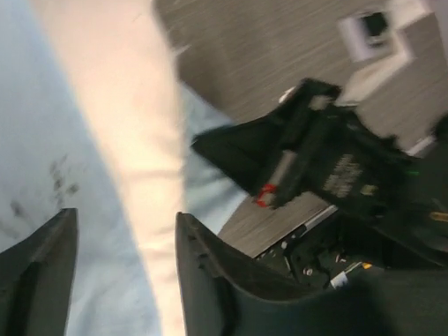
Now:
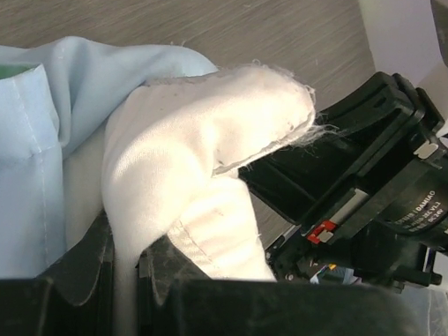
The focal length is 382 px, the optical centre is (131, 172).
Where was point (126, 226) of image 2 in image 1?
moved
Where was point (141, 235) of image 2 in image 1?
moved
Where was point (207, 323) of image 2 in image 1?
on the gripper
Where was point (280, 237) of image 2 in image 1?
[301, 226]
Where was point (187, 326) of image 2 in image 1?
on the gripper
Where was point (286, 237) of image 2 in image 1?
[309, 226]
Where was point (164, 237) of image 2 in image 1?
moved
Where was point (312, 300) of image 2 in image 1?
on the gripper
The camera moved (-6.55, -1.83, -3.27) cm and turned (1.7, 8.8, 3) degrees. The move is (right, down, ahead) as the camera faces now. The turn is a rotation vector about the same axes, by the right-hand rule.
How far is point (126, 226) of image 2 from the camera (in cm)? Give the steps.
Same point in image 1: it moved, so can't triangulate
Depth by eye ≈ 10.7 cm
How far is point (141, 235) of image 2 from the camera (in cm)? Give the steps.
Same point in image 1: it moved, so can't triangulate
Depth by eye ≈ 10.7 cm
